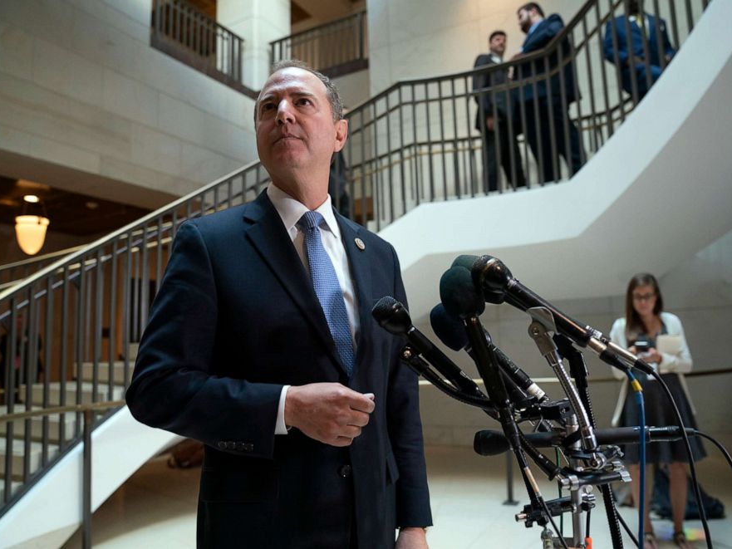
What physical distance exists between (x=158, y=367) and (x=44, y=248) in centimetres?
1018

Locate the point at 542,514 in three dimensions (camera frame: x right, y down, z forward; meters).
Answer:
(0.24, 0.33, 0.79)

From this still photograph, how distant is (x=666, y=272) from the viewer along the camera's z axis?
593 centimetres

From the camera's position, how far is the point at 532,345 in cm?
638

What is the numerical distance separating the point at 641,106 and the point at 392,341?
310 centimetres

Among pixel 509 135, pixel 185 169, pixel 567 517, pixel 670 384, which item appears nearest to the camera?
pixel 567 517

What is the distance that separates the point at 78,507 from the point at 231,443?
3170 mm

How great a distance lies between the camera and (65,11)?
6302 millimetres

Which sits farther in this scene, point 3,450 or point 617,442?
point 3,450

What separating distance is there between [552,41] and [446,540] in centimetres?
369

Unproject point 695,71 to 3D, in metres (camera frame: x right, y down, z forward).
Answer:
(1.82, -1.13, 3.15)

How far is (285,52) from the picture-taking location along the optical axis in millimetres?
9785

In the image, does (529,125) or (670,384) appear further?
(529,125)

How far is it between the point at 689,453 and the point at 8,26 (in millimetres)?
6818

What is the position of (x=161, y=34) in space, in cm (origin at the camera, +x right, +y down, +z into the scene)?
(-272, -319, 774)

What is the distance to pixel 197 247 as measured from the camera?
105cm

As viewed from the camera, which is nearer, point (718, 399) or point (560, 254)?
point (560, 254)

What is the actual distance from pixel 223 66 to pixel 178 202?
5.74m

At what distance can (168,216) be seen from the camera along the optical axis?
8557 millimetres

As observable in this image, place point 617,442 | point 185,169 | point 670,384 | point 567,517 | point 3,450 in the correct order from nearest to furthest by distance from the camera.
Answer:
point 617,442 < point 567,517 < point 670,384 < point 3,450 < point 185,169

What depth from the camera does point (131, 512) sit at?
4439 mm

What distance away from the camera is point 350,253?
3.91 feet

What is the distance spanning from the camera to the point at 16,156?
576 centimetres
